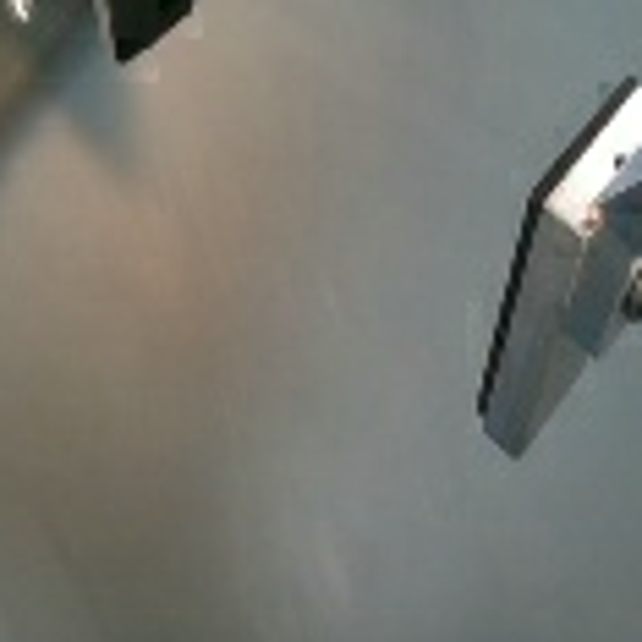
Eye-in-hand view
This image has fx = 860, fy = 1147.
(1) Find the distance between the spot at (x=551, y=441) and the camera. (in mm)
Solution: 260 mm
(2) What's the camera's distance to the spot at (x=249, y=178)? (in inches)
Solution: 11.4 in
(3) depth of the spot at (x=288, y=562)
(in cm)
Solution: 23.3 cm
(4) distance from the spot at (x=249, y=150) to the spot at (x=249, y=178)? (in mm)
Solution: 9 mm
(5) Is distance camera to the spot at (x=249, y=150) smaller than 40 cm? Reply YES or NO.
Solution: YES
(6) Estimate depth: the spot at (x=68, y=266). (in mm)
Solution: 265 mm
